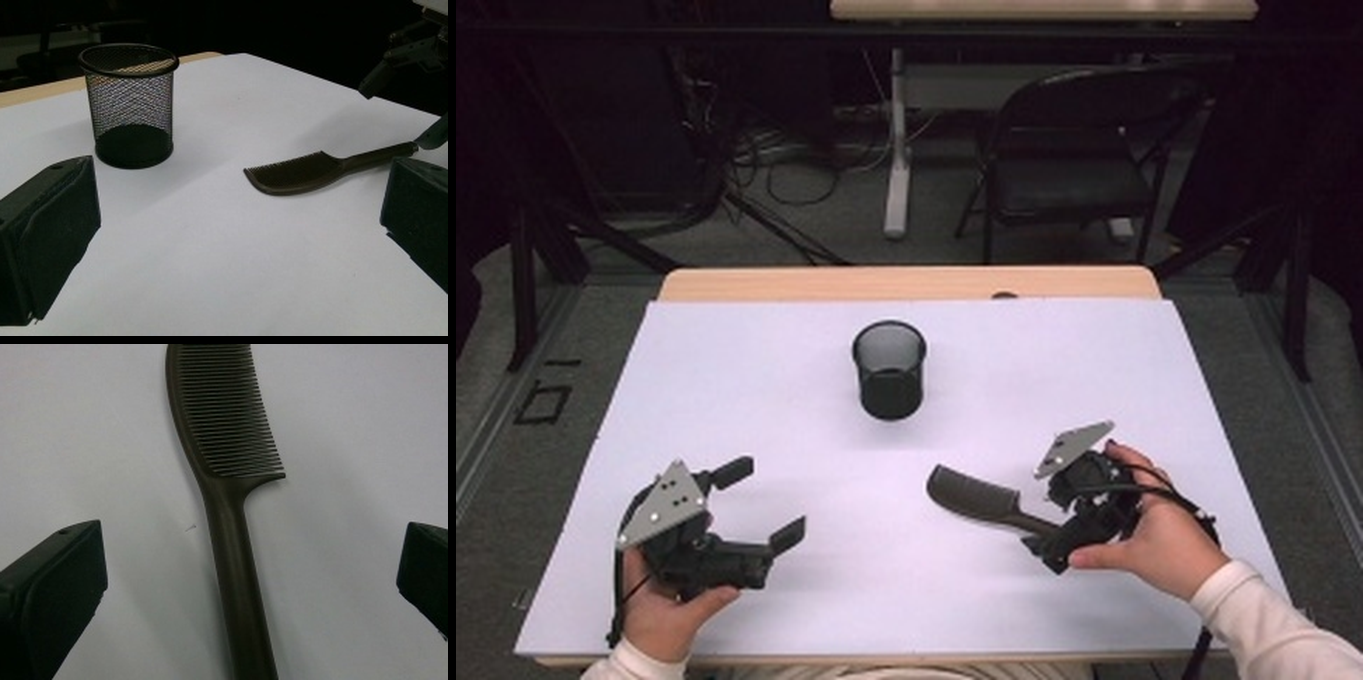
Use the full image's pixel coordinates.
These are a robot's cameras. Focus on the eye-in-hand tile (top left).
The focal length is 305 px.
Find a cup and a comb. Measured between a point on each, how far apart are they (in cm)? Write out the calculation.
Cup: pixel (131, 105), depth ≈ 26.5 cm
Comb: pixel (305, 171), depth ≈ 32.1 cm
Difference in the image plane ≈ 17.8 cm
Depth difference = 32.1 − 26.5 = 5.6 cm
Distance = √(difference in the image plane² + depth difference²) = √(17.8² + 5.6²) = 18.7 cm
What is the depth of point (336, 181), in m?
0.323
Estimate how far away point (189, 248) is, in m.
0.233
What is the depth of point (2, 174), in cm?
27.9
